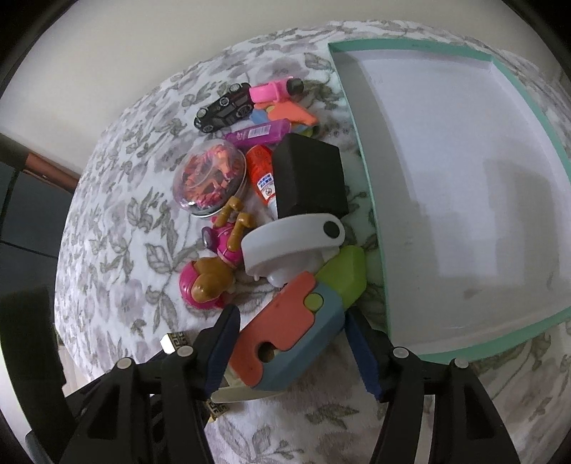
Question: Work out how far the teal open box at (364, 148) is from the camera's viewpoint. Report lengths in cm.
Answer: 14.7 cm

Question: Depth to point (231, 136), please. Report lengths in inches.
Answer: 7.1 in

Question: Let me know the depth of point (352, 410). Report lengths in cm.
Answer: 11.5 cm

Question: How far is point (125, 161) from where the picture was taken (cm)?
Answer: 28.9 cm

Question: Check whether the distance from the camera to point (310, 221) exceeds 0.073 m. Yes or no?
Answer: Yes

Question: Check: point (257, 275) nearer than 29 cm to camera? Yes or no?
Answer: Yes

